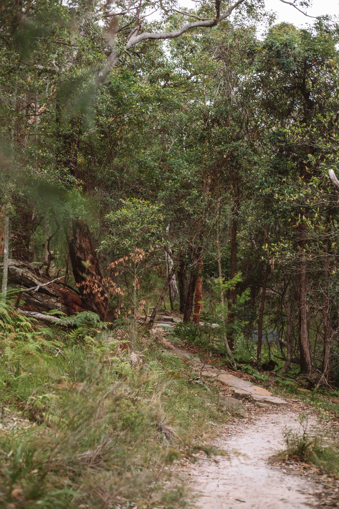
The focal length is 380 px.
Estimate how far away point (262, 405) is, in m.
7.719
